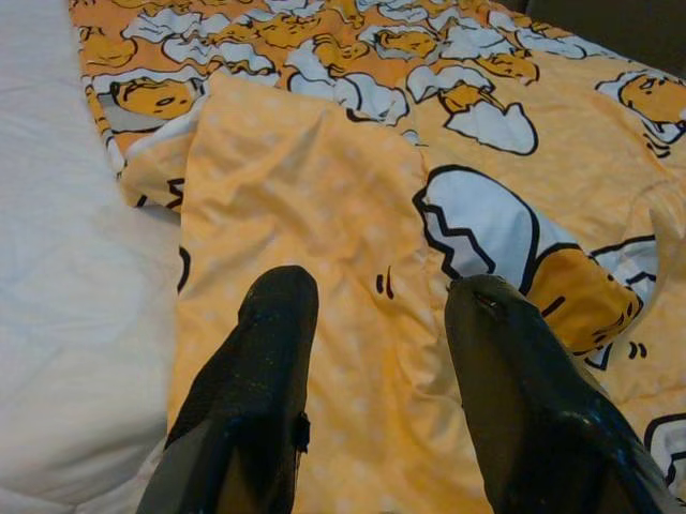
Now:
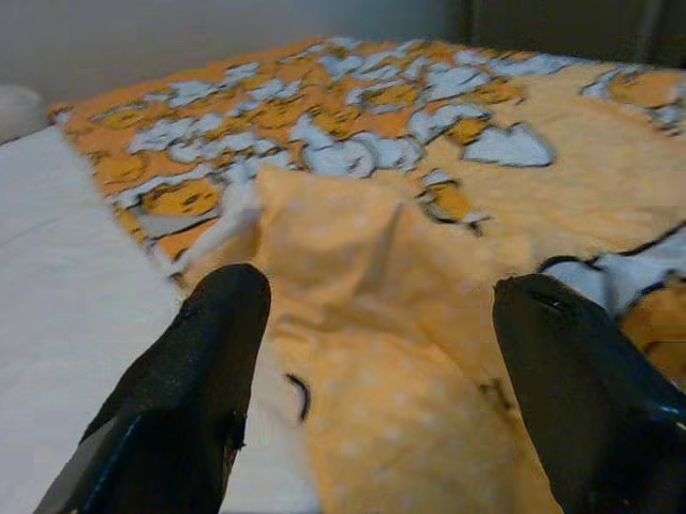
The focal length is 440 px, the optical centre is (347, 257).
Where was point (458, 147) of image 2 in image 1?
[446, 113]
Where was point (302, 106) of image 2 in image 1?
[313, 30]
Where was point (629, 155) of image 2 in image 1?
[608, 165]
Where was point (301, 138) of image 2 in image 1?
[296, 64]
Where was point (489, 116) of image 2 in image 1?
[492, 88]
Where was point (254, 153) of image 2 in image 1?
[245, 69]
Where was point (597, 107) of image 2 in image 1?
[603, 107]
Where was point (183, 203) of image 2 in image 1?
[156, 104]
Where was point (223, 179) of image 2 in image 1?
[202, 87]
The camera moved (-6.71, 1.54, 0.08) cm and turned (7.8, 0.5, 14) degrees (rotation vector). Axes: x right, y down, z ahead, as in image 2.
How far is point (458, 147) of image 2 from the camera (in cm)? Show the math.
In image 1: (446, 113)
Lens distortion: small
Corrected for the turn = (446, 113) rotated by (-7.8, -0.5, -14) degrees = (409, 158)
Disparity in x = 409 − 458 = -49 px
Pixels from centre = 409 − 347 = 62 px
Depth = (focal length × move right − pixels from centre × move ahead) ÷ disparity = (440 × (-6.71) − 62 × 0.08) ÷ (-49) = (-2952.4 − 4.96) ÷ (-49) = -2957.36 ÷ (-49) = 60.4 cm
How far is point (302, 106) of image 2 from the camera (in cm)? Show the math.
In image 1: (313, 30)
Lens distortion: small
Corrected for the turn = (313, 30) rotated by (-7.8, -0.5, -14) degrees = (267, 115)
Disparity in x = 267 − 302 = -35 px
Pixels from centre = 267 − 347 = -80 px
Depth = (focal length × move right − pixels from centre × move ahead) ÷ disparity = (440 × (-6.71) − (-80) × 0.08) ÷ (-35) = (-2952.4 − (-6.4)) ÷ (-35) = -2946 ÷ (-35) = 84.2 cm
